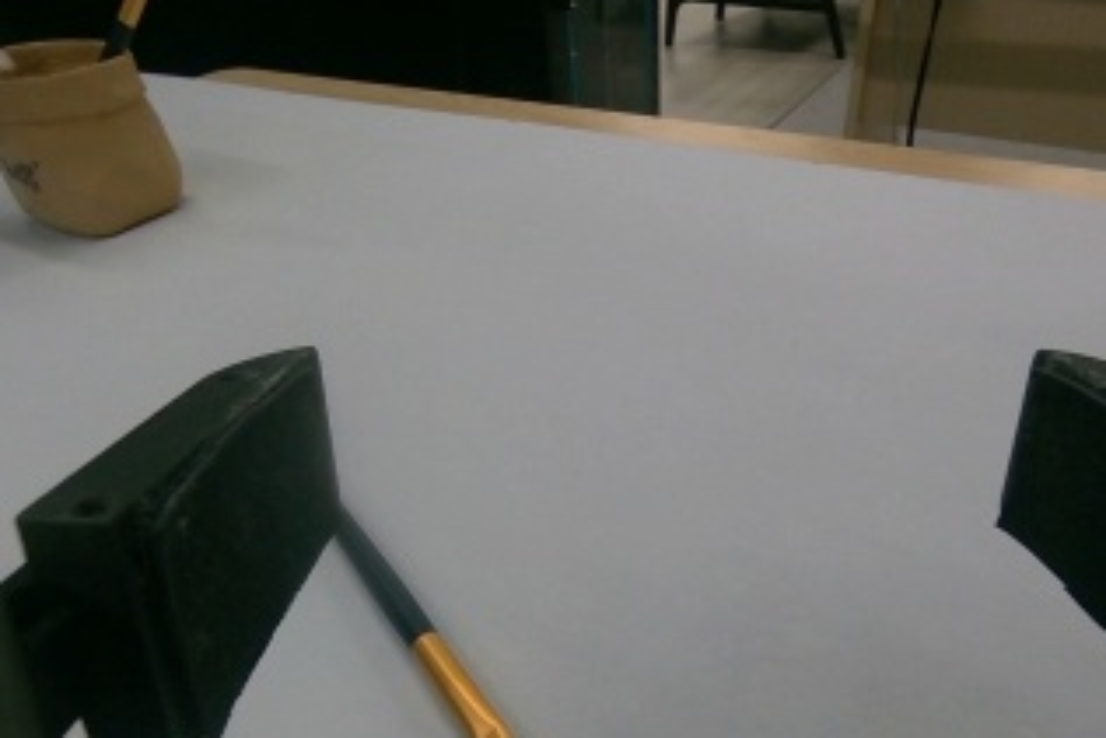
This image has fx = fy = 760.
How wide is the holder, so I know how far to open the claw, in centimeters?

about 7.4 centimeters

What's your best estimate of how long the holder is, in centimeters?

about 10.4 centimeters

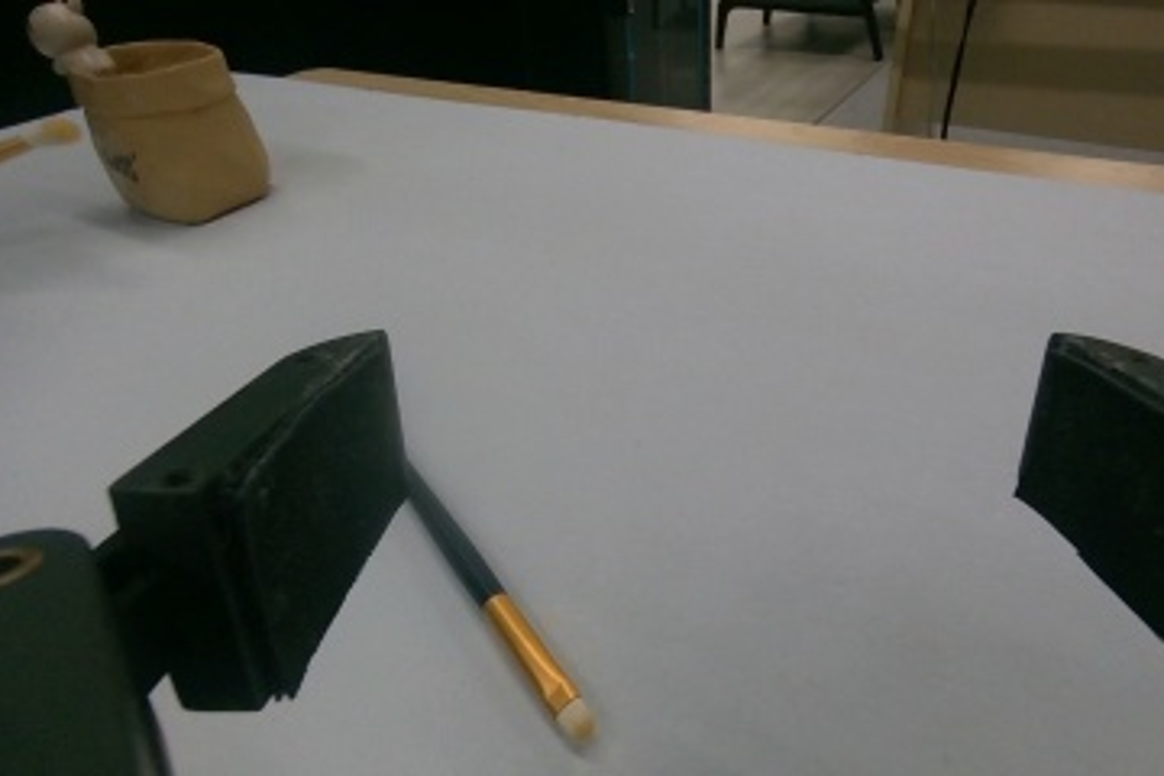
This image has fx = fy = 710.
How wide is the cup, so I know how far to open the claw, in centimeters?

about 7.5 centimeters

